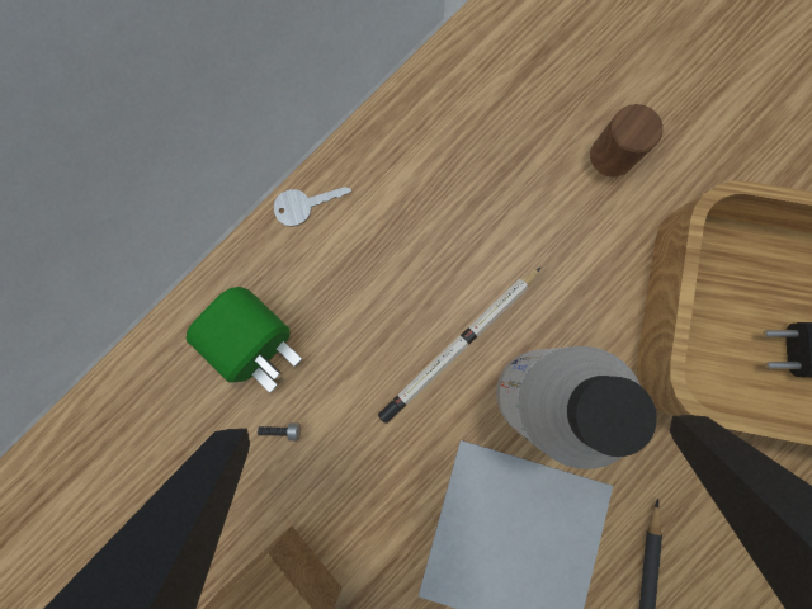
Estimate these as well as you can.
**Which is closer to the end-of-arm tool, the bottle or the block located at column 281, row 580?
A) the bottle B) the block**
A

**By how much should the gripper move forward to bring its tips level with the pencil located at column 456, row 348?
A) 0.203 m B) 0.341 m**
A

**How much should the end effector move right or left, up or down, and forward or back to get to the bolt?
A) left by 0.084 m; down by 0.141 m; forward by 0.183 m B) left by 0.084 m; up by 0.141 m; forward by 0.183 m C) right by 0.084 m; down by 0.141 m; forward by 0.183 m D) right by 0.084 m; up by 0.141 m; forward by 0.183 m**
A

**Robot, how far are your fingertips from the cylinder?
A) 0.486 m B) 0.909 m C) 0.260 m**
C

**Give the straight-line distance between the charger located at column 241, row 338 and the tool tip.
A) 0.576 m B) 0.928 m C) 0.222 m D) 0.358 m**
C

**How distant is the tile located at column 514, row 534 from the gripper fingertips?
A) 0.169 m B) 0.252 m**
B

